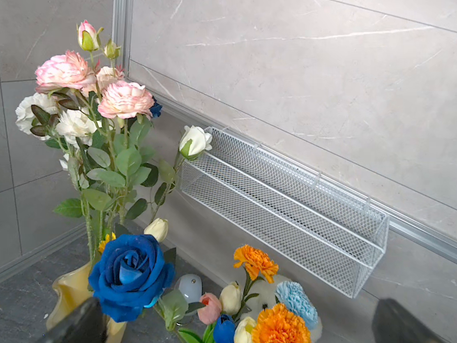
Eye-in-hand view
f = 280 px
What's the left-right and up-down distance between where the gripper is pointing and the orange carnation seen at x=282, y=334?
Right 1.7 inches, then down 9.6 inches.
I need to know whether the pale blue carnation seen at x=290, y=293 is less than 32 inches from the hand's fingertips. (Y/N)
Y.
how far ahead of the gripper tips is the orange carnation seen at x=282, y=334 along its axis
5.7 inches.
teleop check: sideways distance from claw to the large blue rose seen at x=131, y=277?
Left 3.9 inches.
At what distance from the camera does the large blue rose seen at x=131, y=277 appear?
9.4 inches.
